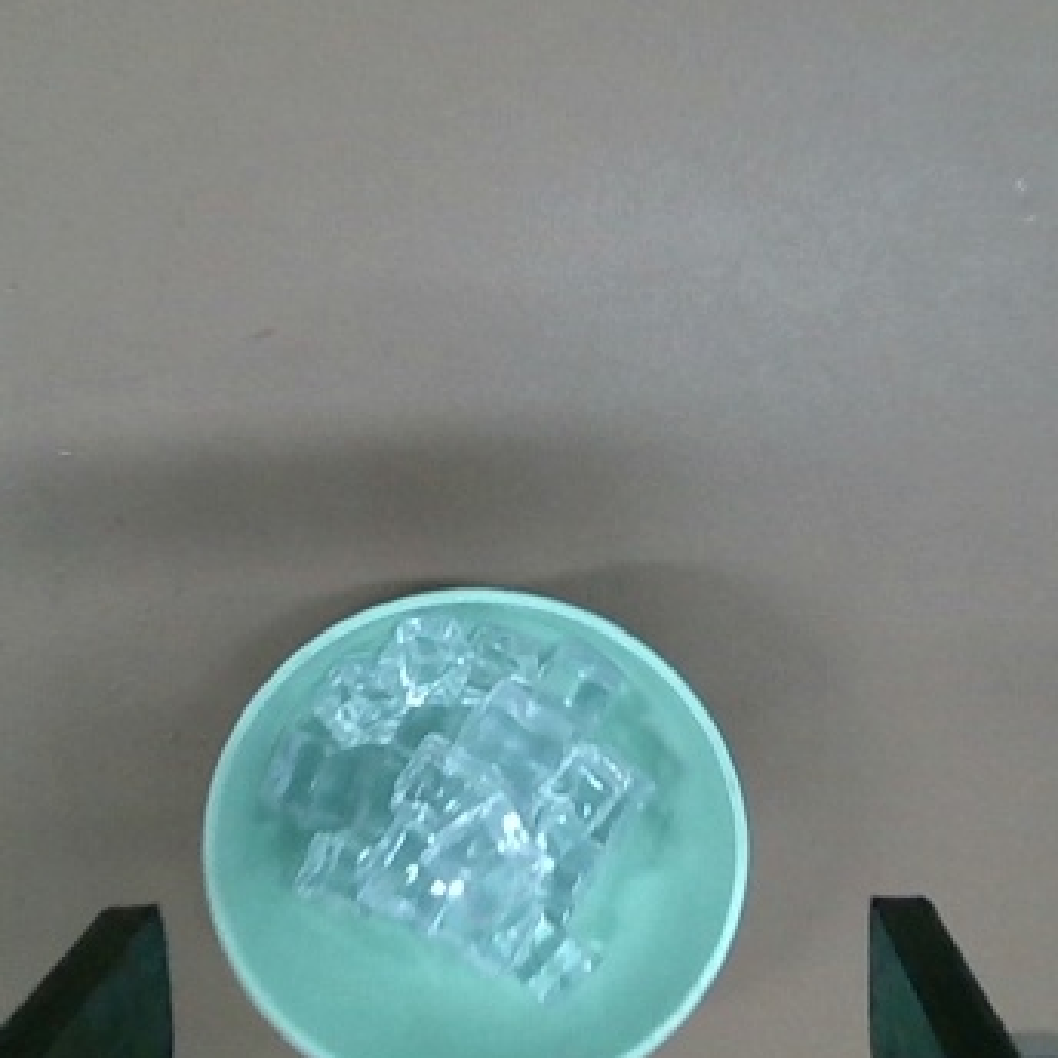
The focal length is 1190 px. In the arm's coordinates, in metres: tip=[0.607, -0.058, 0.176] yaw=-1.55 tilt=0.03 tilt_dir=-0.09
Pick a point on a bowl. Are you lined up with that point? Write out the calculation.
Bowl: pixel (684, 964)
Going straight down, the gripper lands at: (549, 670)
Gap right in the image ~ 0.033 m
Gap up in the image ~ -0.076 m
Image right, in the arm's axes = (cos(yaw), sin(yaw)) = (cos(-1.55), sin(-1.55)) = (0.021, -1.000)
Image up, in the arm's axes = (-sin(yaw), cos(yaw)) = (1.000, 0.021)
Move = gap right * image right + gap up * image up = 0.033 * (0.021, -1.000) + (-0.076) * (1.000, 0.021) = (-0.075, -0.035) m
Goal = tip + move = (0.607, -0.058) + (-0.075, -0.035) = (0.532, -0.093) m
Distance to move = sqrt((-0.075)**2 + (-0.035)**2) = 0.083 m
Lined up (within 0.02 m)? 0.083 >= 0.02, so no
